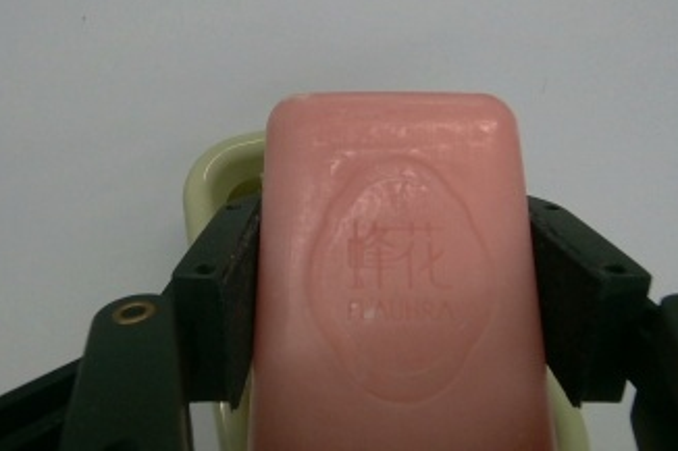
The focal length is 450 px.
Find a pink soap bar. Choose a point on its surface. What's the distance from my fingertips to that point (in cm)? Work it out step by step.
Where the fingertips would meet: pixel (377, 231), depth ≈ 11.4 cm
Pink soap bar: pixel (398, 352), depth ≈ 7.4 cm
Ahead = object depth − fingertip depth = 7.4 − 11.4 = -4.0 cm
Right of the fingertips ≈ 0.0 cm
Down from the fingertips ≈ 1.7 cm
Total distance = √(ahead² + right² + down²) = √((-4.0)² + 0.0² + 1.7²) = 4.3 cm
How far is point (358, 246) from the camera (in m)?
0.079
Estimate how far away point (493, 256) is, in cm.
7.9
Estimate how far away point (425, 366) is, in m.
0.074
